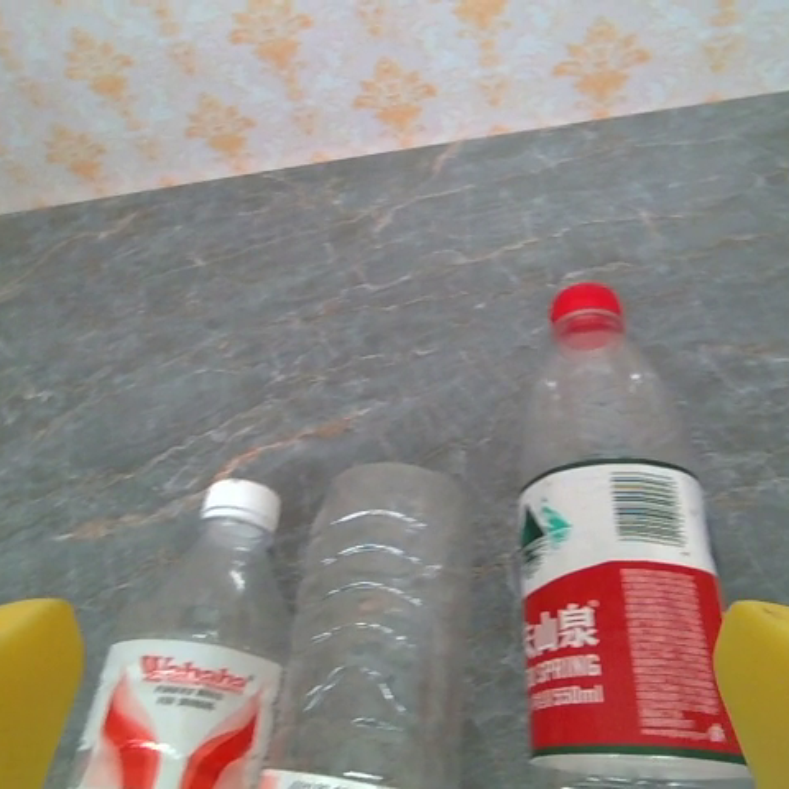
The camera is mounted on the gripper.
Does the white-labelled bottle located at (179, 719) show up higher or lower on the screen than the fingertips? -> lower
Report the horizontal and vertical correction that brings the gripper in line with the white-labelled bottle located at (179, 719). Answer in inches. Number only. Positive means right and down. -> -2.8, 4.5
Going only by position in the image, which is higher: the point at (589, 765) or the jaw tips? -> the jaw tips
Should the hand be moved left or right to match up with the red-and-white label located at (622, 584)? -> right
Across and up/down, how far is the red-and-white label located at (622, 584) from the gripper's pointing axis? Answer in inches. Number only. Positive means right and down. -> 2.7, 2.7
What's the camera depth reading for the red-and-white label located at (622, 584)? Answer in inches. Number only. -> 7.8
